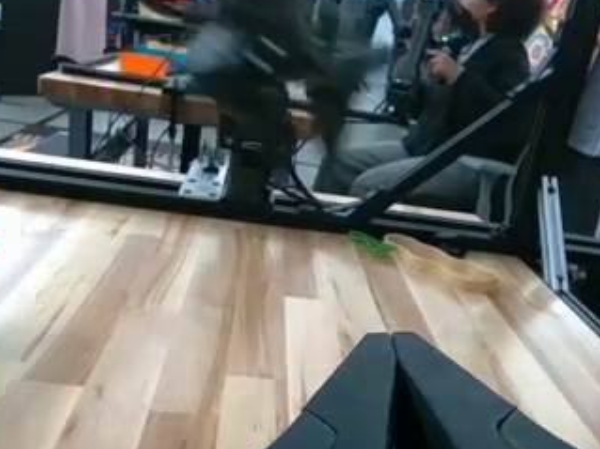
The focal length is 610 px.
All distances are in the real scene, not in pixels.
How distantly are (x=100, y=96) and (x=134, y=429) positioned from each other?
155.3 cm

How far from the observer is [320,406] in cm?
7.4

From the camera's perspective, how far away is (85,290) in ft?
1.73

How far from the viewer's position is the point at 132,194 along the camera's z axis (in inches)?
29.61

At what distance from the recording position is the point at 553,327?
0.59 metres

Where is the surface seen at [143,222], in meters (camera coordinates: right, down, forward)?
(-0.176, -0.001, 0.705)

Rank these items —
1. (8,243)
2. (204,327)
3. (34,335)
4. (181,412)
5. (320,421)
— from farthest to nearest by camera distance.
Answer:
(8,243) > (204,327) > (34,335) > (181,412) > (320,421)

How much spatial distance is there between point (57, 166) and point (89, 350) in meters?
0.43

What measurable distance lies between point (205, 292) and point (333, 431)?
19.60 inches

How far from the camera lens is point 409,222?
791mm

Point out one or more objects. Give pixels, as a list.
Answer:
- person (474, 51)

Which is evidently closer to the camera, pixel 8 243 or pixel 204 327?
pixel 204 327

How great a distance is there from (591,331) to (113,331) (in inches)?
17.87

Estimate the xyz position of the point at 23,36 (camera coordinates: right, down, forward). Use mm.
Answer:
(-2325, -1581, 5371)

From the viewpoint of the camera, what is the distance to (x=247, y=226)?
0.74 metres

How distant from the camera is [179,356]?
448 mm

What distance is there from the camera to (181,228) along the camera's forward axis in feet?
2.33

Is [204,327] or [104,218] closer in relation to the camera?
[204,327]
